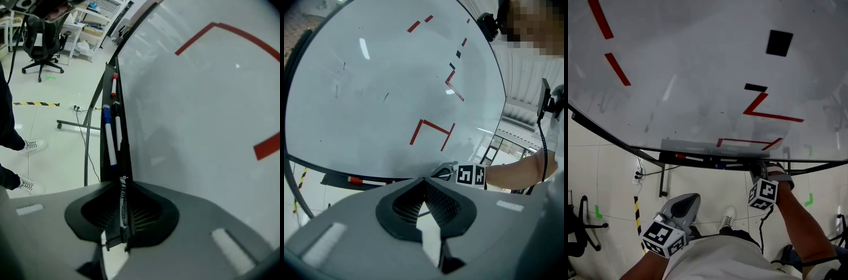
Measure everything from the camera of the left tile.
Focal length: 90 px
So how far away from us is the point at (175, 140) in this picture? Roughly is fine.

Around 9 centimeters

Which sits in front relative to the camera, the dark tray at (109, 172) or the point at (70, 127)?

The dark tray at (109, 172)

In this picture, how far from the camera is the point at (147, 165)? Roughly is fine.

Around 11 centimeters

